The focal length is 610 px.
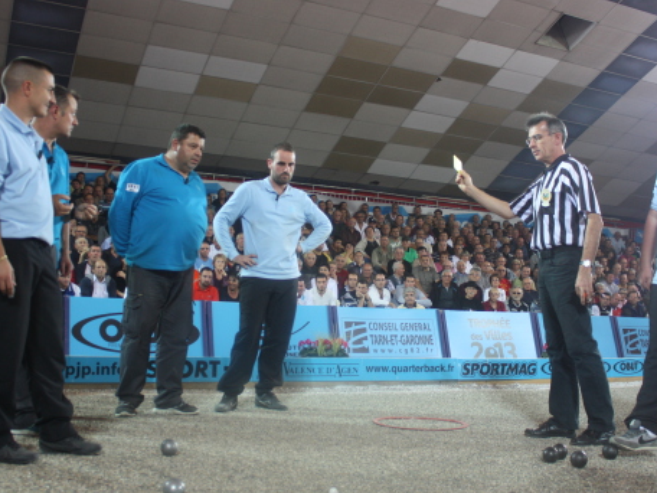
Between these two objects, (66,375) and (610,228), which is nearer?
(66,375)

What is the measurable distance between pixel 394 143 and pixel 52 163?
1170cm

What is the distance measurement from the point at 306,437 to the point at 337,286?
20.9ft

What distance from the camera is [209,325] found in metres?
7.07

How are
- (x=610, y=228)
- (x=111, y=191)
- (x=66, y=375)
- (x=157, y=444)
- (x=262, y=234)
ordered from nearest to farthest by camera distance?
1. (x=157, y=444)
2. (x=262, y=234)
3. (x=66, y=375)
4. (x=111, y=191)
5. (x=610, y=228)

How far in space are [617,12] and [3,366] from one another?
12422 millimetres

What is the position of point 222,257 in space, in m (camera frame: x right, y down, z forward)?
(-1.47, 0.15, 8.55)

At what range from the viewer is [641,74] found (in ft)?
43.5

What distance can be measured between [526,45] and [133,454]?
38.2 ft

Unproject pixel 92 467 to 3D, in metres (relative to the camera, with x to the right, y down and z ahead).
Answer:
(-0.96, 0.90, 2.53)

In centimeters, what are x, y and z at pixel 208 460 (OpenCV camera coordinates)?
(-53, 95, 274)

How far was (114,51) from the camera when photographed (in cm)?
1115

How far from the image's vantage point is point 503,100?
13.5 metres

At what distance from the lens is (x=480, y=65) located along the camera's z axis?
41.1 ft

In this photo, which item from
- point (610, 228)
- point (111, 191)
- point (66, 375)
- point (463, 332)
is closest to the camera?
point (66, 375)

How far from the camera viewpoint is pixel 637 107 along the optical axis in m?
14.3

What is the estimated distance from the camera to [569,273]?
3.62m

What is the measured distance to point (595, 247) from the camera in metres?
3.49

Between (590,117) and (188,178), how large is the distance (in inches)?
495

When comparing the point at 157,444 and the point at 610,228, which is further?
the point at 610,228

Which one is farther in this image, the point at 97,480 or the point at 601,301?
the point at 601,301

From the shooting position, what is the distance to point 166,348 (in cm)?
422

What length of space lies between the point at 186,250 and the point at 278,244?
2.38 feet
